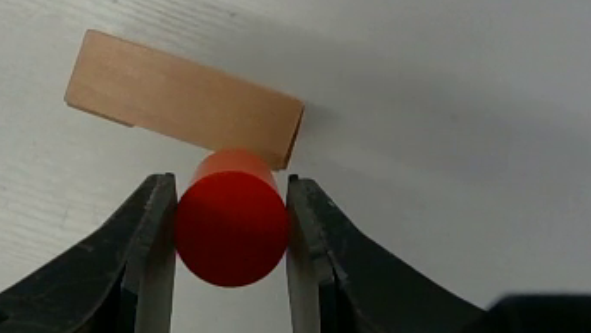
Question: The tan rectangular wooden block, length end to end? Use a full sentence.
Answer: Judging from the image, the tan rectangular wooden block is about 7.5 cm long.

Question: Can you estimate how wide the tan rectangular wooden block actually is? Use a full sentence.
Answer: The width of the tan rectangular wooden block is 2.5 cm.

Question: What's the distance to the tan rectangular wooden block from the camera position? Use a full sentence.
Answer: As far as I can tell, the tan rectangular wooden block is 21.9 cm from the camera.

